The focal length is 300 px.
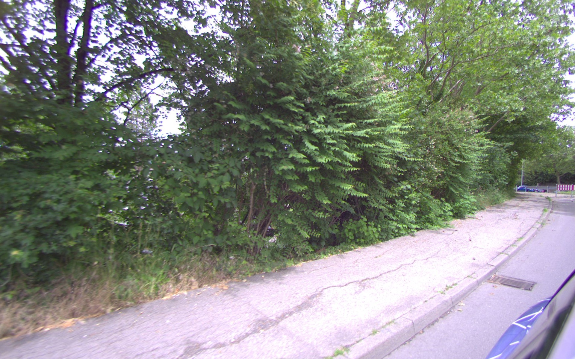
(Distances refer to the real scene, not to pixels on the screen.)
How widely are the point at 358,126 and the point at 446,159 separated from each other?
5.28 metres

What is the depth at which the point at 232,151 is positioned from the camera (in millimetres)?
4284

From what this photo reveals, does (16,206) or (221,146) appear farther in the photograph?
(221,146)

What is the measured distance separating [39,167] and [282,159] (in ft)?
9.42

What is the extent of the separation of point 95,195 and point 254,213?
8.75ft

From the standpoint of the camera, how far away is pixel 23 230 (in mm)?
2884

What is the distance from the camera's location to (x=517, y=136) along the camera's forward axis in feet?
65.6

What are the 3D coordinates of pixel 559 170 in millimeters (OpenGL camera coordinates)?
(57392, 1064, -61892)

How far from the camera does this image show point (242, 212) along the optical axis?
20.2 ft

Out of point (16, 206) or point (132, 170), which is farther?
point (132, 170)

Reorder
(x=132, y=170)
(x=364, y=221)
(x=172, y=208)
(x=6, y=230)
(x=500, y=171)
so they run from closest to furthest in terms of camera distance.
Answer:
1. (x=6, y=230)
2. (x=132, y=170)
3. (x=172, y=208)
4. (x=364, y=221)
5. (x=500, y=171)

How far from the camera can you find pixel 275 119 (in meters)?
3.95

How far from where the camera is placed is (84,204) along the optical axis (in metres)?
3.01

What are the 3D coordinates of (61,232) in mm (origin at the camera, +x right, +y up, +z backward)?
(-4864, -1181, -6509)

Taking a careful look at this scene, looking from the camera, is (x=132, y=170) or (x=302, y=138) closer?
(x=132, y=170)

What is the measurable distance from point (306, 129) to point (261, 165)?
0.88 meters

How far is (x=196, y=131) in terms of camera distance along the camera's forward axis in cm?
435

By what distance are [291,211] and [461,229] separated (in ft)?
16.5

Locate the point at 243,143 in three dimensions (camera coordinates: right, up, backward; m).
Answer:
(-0.57, 0.45, -4.25)

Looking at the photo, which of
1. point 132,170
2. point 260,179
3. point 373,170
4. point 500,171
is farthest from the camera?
point 500,171

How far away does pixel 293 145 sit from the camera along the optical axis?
14.4 feet

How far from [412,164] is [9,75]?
25.8 ft

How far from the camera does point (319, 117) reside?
4358 millimetres
